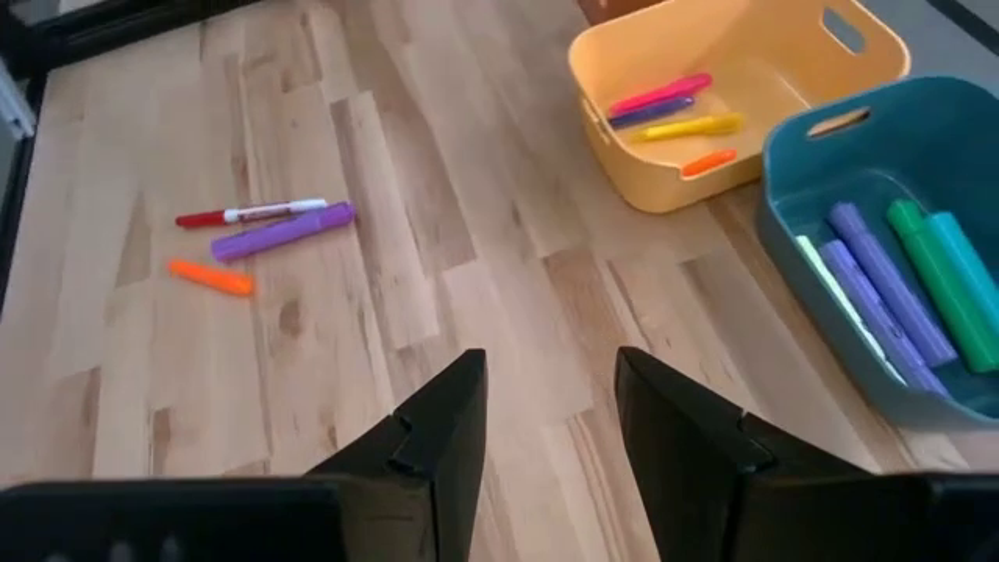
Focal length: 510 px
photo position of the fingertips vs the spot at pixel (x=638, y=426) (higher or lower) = higher
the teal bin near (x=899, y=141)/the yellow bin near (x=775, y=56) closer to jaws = teal bin
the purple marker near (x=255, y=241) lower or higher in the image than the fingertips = higher
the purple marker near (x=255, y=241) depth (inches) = 16.4
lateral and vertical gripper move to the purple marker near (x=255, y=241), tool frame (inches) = left 8.6, then down 2.4
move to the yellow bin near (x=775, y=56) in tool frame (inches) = right 8.5, then up 3.3, then forward 14.7
